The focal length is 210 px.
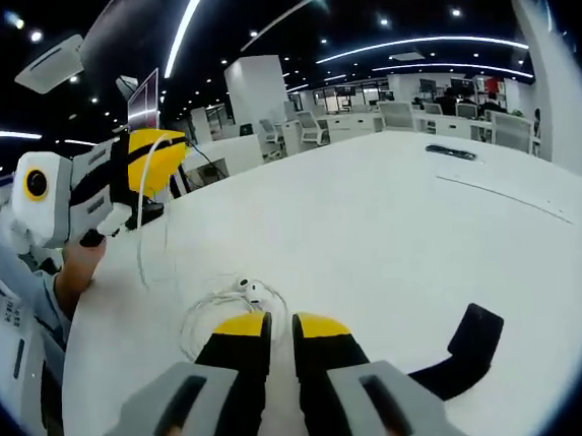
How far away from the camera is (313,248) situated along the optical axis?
20.8 cm

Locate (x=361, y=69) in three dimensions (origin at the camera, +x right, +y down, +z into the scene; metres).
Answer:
(1.975, -4.085, 4.668)

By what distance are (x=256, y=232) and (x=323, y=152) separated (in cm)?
43.8

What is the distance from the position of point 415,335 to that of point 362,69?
21.145ft

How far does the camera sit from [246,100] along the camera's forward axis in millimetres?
3957

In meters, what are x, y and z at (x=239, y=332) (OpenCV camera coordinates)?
(-0.022, 0.051, 0.083)

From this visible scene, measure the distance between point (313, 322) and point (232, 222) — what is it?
0.22 meters

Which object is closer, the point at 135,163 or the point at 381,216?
the point at 135,163

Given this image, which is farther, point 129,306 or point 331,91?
point 331,91

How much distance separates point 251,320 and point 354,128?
2.82 metres

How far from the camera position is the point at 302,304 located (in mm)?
149

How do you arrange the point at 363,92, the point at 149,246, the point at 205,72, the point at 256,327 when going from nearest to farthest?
the point at 256,327, the point at 149,246, the point at 205,72, the point at 363,92

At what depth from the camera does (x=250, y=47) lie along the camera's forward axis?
3479 mm

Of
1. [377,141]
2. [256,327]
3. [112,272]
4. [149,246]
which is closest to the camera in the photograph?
[256,327]

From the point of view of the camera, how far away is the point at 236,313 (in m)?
0.15

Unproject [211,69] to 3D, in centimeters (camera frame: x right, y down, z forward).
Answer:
(-184.0, -356.7, 398.4)

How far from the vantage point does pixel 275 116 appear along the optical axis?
429.8cm

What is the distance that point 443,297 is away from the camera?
12.1cm

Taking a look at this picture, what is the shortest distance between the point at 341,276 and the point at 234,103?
201.75 inches

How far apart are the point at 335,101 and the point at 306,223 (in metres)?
5.71

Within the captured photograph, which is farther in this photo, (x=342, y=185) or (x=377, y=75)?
(x=377, y=75)

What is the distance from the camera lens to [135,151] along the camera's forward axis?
0.12 metres

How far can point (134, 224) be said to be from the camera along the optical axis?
0.35 metres
